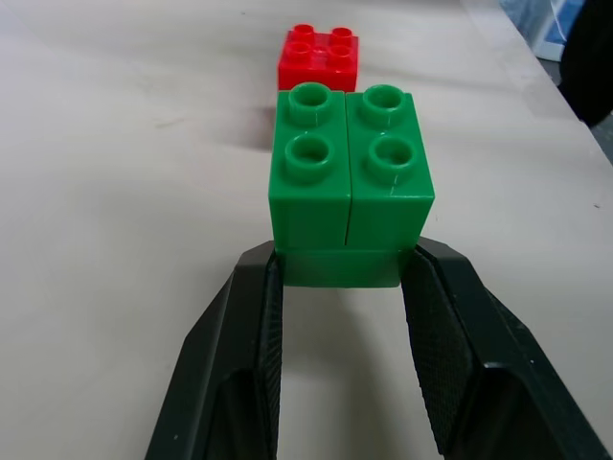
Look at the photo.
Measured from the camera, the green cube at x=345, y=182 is 7.7 cm away.
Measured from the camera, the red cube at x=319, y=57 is 15.9 cm away.
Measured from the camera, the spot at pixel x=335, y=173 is 7.9 cm away.
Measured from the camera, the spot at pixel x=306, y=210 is 7.8 cm away.
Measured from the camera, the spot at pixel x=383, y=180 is 7.7 cm away.
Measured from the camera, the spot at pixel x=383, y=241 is 8.3 cm away.
